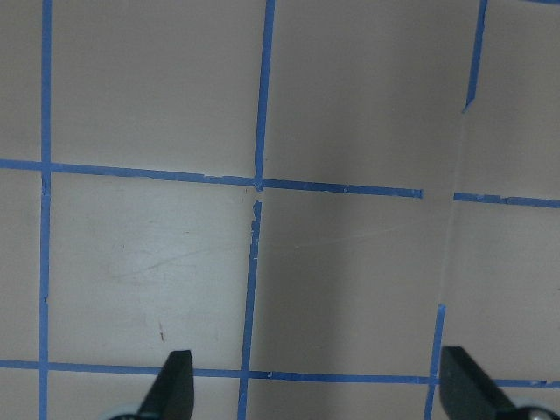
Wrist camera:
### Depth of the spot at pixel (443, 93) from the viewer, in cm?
47.3 cm

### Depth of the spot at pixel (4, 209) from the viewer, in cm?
45.9 cm

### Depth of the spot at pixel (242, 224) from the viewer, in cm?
47.8 cm

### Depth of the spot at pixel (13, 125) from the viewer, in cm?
44.8 cm

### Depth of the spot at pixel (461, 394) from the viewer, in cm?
12.7 cm

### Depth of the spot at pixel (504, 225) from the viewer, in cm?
49.9 cm

